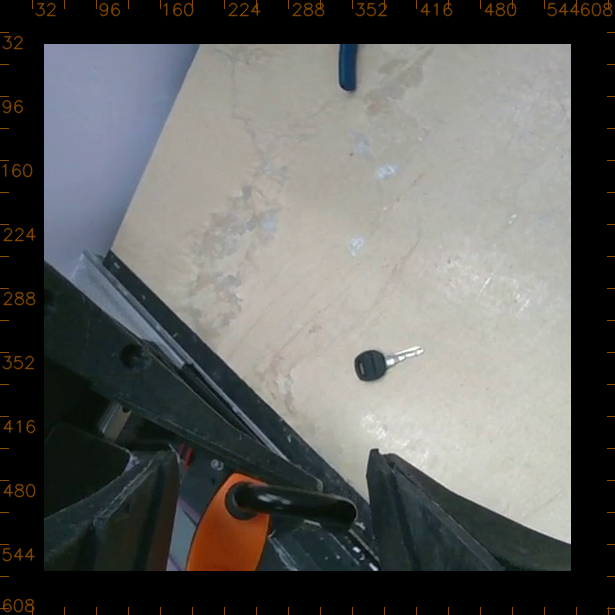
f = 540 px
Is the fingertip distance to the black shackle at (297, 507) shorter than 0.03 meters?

Yes

